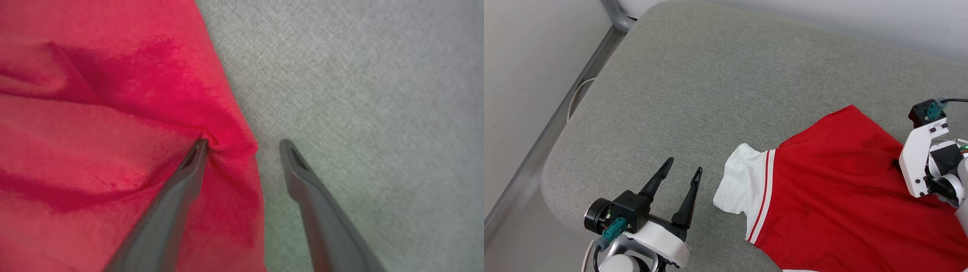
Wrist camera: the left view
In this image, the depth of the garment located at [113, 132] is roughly 85 millimetres.
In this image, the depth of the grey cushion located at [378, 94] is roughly 107 millimetres.
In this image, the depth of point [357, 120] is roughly 106 millimetres.
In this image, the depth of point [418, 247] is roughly 120 millimetres.
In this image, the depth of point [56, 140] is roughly 81 millimetres.
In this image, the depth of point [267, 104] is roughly 98 millimetres.
